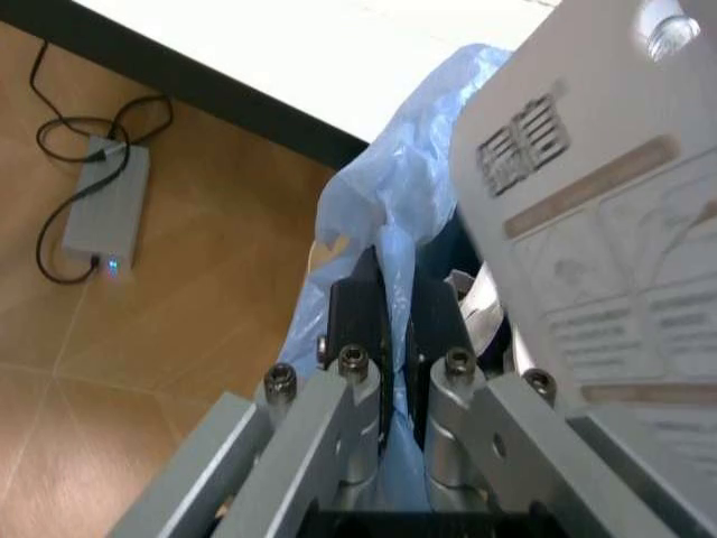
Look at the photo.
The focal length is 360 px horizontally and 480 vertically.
How far is the power brick at (x=106, y=207) from where the picture was taken? Reply in plain English.
=> The distance from the camera to the power brick at (x=106, y=207) is 88.0 cm.
Estimate the distance between the camera and the spot at (x=59, y=300). Reply in plain English.
=> Along the camera's viewing axis, the spot at (x=59, y=300) is 80.6 cm out.
Please report the distance between the lens and the spot at (x=204, y=378). Reply in plain English.
=> The spot at (x=204, y=378) is at a depth of 86.9 cm.
Tell me the depth offset from the spot at (x=373, y=113) to the spot at (x=210, y=186). Reply in plain English.
=> The spot at (x=210, y=186) sits deeper in the scene than the spot at (x=373, y=113), by 78.6 cm.
What is the distance between the camera and the spot at (x=223, y=221)? Reply in plain English.
=> The estimated depth of the spot at (x=223, y=221) from the camera is 102.4 cm.
hey which is further back, the spot at (x=114, y=268) or the spot at (x=101, y=446)
Reply in plain English.
=> Of the spot at (x=114, y=268) and the spot at (x=101, y=446), the one sitting further away is the spot at (x=114, y=268).
